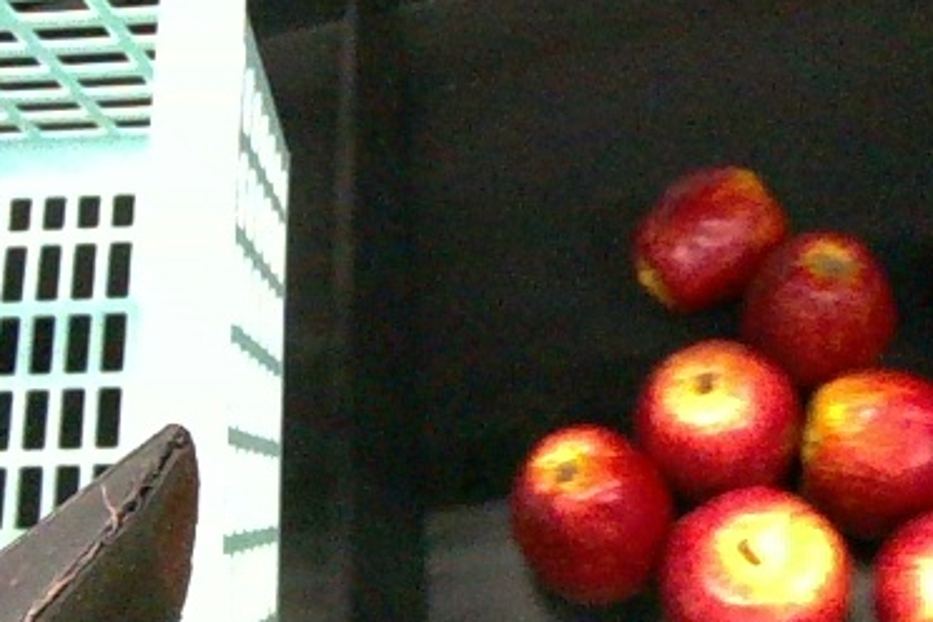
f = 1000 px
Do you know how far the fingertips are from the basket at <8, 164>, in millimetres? 364 millimetres
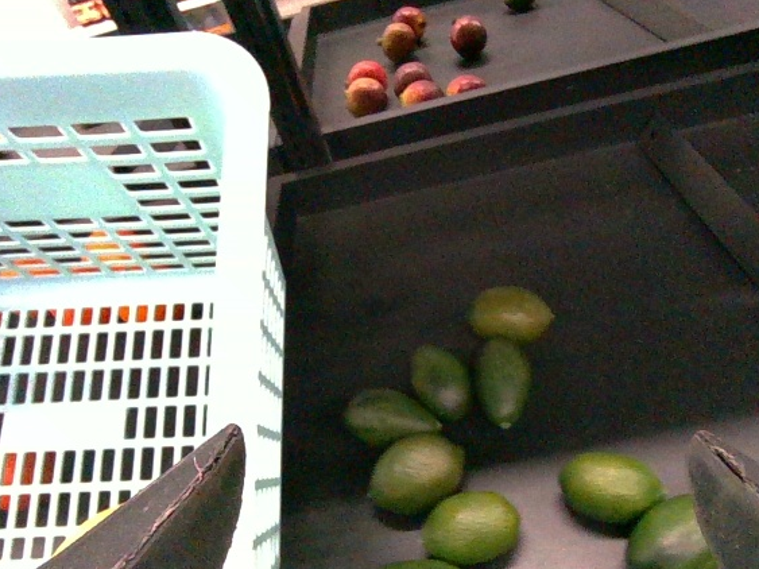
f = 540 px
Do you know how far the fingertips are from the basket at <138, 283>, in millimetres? 379 millimetres
